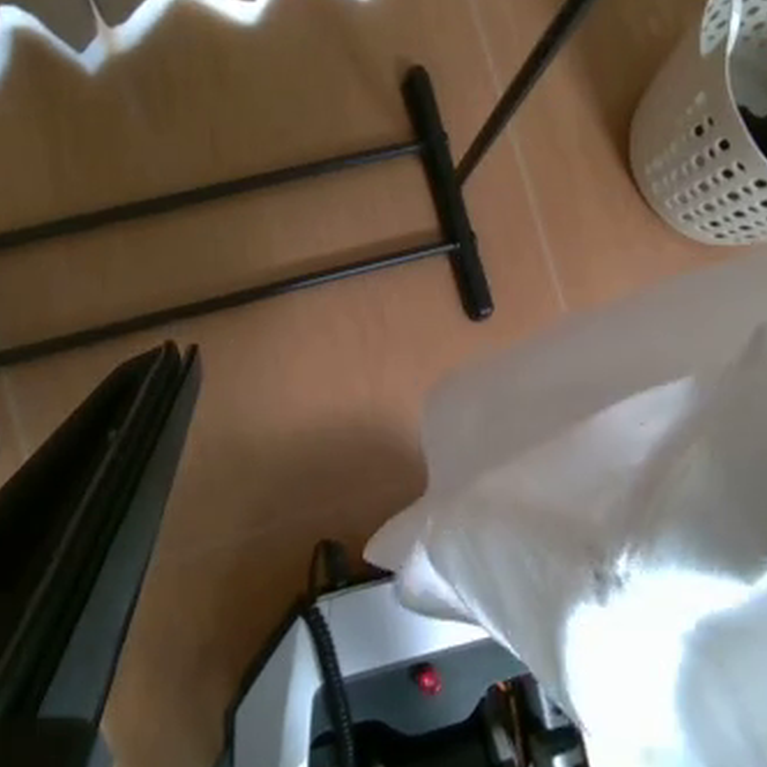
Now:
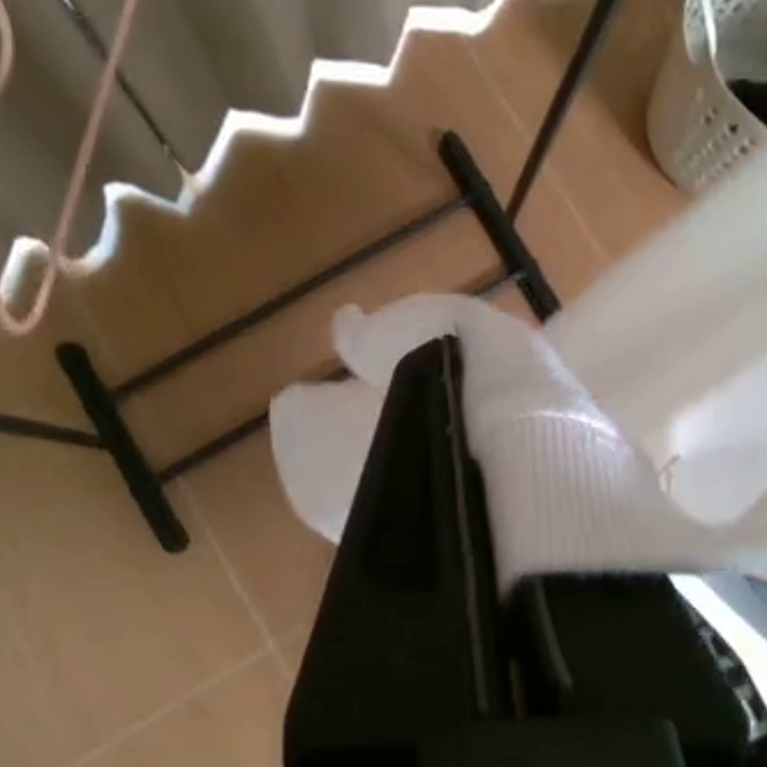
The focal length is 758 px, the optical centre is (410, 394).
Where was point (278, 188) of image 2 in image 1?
[209, 72]
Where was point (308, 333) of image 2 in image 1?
[197, 247]
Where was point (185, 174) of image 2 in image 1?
[102, 24]
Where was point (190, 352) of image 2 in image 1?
[54, 229]
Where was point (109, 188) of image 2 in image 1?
[4, 10]
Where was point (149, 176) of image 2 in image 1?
[56, 13]
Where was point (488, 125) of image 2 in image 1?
[464, 72]
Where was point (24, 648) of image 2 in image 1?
out of view
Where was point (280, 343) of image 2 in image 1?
[165, 248]
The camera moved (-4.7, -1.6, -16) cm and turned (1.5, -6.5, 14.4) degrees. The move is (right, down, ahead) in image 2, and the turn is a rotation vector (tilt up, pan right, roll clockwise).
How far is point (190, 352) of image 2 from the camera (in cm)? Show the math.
Same point in image 1: (54, 229)
Lens distortion: small
Corrected for the turn = (54, 229) rotated by (-1.5, 6.5, -14.4) degrees = (129, 335)
Disparity in x = 129 - 190 = -61 px
Pixels from centre = 129 - 410 = -281 px
Depth = (focal length * move right - pixels from centre * move ahead) / disparity = (758 * (-4.7) - (-281) * (-16)) / (-61) = (-3562.6 - 4496) / (-61) = -8058.6 / (-61) = 132.1 cm
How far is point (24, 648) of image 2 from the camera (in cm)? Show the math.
Same point in image 1: out of view, so can't triangulate
Depth by eye ≈ 124.6 cm
